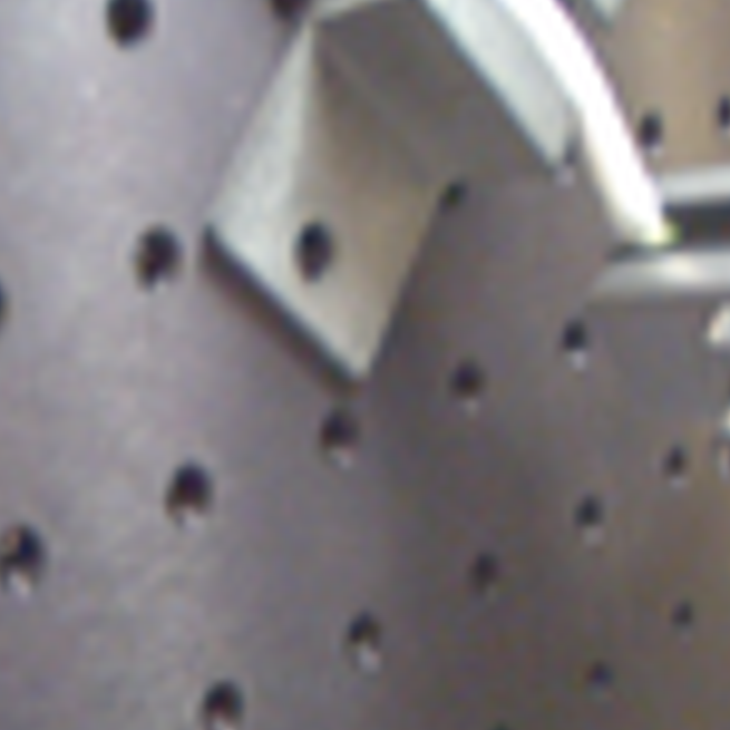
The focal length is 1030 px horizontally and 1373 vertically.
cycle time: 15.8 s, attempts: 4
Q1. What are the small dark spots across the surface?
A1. Round holes

Q2. Estimate, in the real 3D scene, the distance from the surface at x=53, y=403 to the spot at x=365, y=141. A rough figure will do. Tell me briefly.
A2. Close to 5 cm.

Q3. Could you tell me how far apart the surface at x=257, y=530 and the surface at x=53, y=452 really are? A rough figure will do. Tell me briefly.
A3. About 3 cm.

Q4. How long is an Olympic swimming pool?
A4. An Olympic swimming pool is 50 metres long.

Q5. Camera distance of the spot at x=365, y=141? A rough figure will do. Tell me briefly.
A5. The depth is 15 cm.

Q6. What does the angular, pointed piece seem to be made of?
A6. It seems to be made of metal.

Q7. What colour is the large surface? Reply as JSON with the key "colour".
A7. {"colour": "grey"}

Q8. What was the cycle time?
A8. The cycle time was 15.8 s.

Q9. the surface at x=326, y=715 vs the surface at x=53, y=452, which is further away
Tell me briefly.
A9. The surface at x=326, y=715 is deeper.

